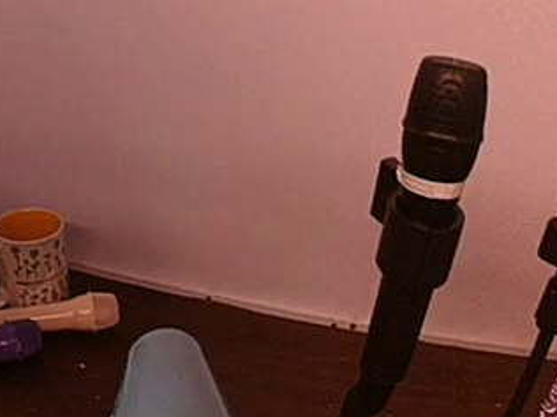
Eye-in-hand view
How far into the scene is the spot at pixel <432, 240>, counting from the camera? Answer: About 31.9 centimetres
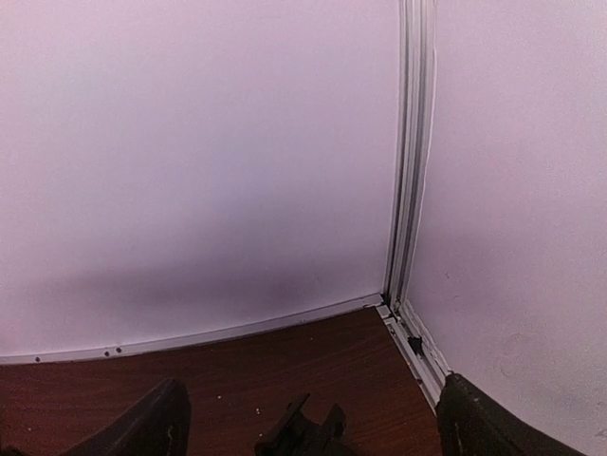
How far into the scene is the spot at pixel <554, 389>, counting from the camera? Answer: About 22.6 centimetres
